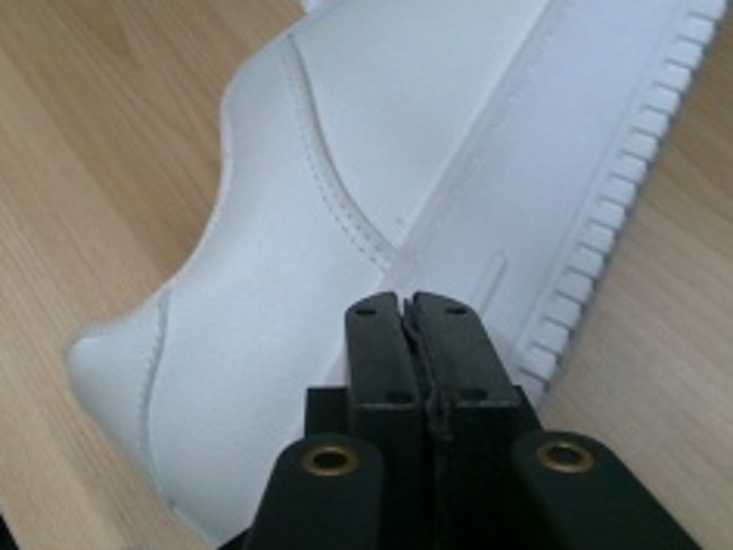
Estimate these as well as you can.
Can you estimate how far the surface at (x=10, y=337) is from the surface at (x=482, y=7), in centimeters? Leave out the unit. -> 18.0
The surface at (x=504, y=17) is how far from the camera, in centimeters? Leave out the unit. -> 14.1
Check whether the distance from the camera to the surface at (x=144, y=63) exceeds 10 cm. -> Yes.
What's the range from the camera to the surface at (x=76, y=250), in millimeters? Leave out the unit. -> 233
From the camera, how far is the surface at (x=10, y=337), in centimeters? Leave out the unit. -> 22.2
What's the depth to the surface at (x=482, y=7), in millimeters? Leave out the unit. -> 144
